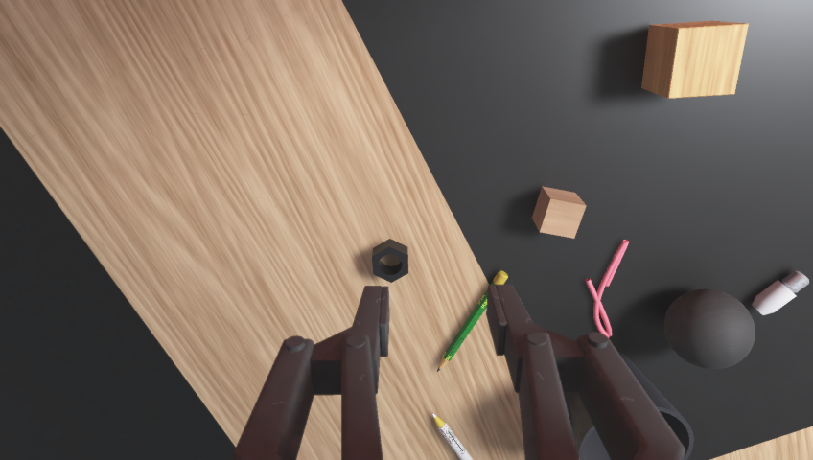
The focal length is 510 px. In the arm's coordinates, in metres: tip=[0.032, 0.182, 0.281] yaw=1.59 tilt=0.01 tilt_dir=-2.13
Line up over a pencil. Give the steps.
Pencil: at (470, 322)
Spot straight below the gripper: (423, 137)
Error right in the picture ≈ 0.036 m
Error up in the picture ≈ -0.144 m
Picture right, in the arm's axes = (cos(yaw), sin(yaw)) = (cos(1.59), sin(1.59)) = (-0.019, 1.000)
Picture up, in the arm's axes = (-sin(yaw), cos(yaw)) = (-1.000, -0.019)
Move = error right × picture right + error up × picture up = 0.036 × (-0.019, 1.000) + (-0.144) × (-1.000, -0.019) = (0.143, 0.039) m
Target = tip + move = (0.032, 0.182) + (0.143, 0.039) = (0.175, 0.221) m
Distance to move = √(0.143² + 0.039²) = 0.148 m
Lined up to begin with (within 0.02 m)? 0.148 ≥ 0.02, so no
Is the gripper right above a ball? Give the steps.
Ball: at (709, 329)
Spot straight below the gripper: (423, 137)
Error right in the picture ≈ 0.193 m
Error up in the picture ≈ -0.121 m
Picture right, in the arm's axes = (cos(yaw), sin(yaw)) = (cos(1.59), sin(1.59)) = (-0.019, 1.000)
Picture up, in the arm's axes = (-sin(yaw), cos(yaw)) = (-1.000, -0.019)
Move = error right × picture right + error up × picture up = 0.193 × (-0.019, 1.000) + (-0.121) × (-1.000, -0.019) = (0.117, 0.195) m
Target = tip + move = (0.032, 0.182) + (0.117, 0.195) = (0.149, 0.377) m
Distance to move = √(0.117² + 0.195²) = 0.227 m
Lined up (within 0.02 m)? 0.227 ≥ 0.02, so no
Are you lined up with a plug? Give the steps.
Plug: at (779, 292)
Spot straight below the gripper: (423, 137)
Error right in the picture ≈ 0.261 m
Error up in the picture ≈ -0.115 m
Picture right, in the arm's axes = (cos(yaw), sin(yaw)) = (cos(1.59), sin(1.59)) = (-0.019, 1.000)
Picture up, in the arm's axes = (-sin(yaw), cos(yaw)) = (-1.000, -0.019)
Move = error right × picture right + error up × picture up = 0.261 × (-0.019, 1.000) + (-0.115) × (-1.000, -0.019) = (0.110, 0.263) m
Target = tip + move = (0.032, 0.182) + (0.110, 0.263) = (0.142, 0.445) m
Distance to move = √(0.110² + 0.263²) = 0.285 m
Lined up (within 0.02 m)? 0.285 ≥ 0.02, so no
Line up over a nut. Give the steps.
Nut: at (390, 270)
Spot straight below the gripper: (423, 137)
Error right in the picture ≈ -0.024 m
Error up in the picture ≈ -0.098 m
Picture right, in the arm's axes = (cos(yaw), sin(yaw)) = (cos(1.59), sin(1.59)) = (-0.019, 1.000)
Picture up, in the arm's axes = (-sin(yaw), cos(yaw)) = (-1.000, -0.019)
Move = error right × picture right + error up × picture up = -0.024 × (-0.019, 1.000) + (-0.098) × (-1.000, -0.019) = (0.098, -0.022) m
Target = tip + move = (0.032, 0.182) + (0.098, -0.022) = (0.130, 0.160) m
Distance to move = √(0.098² + (-0.022)²) = 0.100 m
Lined up to begin with (within 0.02 m)? 0.100 ≥ 0.02, so no
